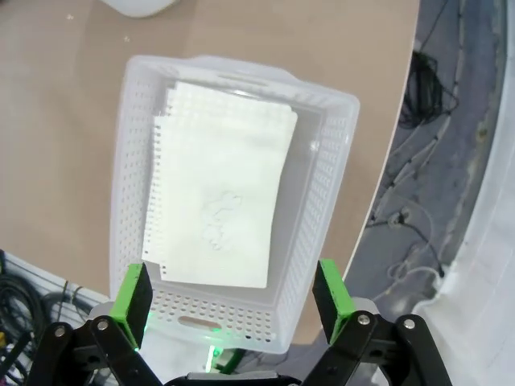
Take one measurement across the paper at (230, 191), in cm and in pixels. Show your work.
Real size ≈ 14.7 cm
Edges: (152, 177), (275, 200)
Size in pixels = √((275 − 152)² + (200 − 177)²) = 125 px
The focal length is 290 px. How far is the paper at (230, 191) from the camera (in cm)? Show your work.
Distance from the camera = focal length × real size / size in pixels = 290 × 14.7 / 125 = 34.1 cm
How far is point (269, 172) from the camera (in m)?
0.331
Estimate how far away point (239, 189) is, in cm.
33.6
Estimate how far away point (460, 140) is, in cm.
116.8
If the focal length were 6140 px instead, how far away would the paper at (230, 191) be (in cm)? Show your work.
Distance from the camera = focal length × real size / size in pixels = 6140 × 14.7 / 125 = 722.1 cm
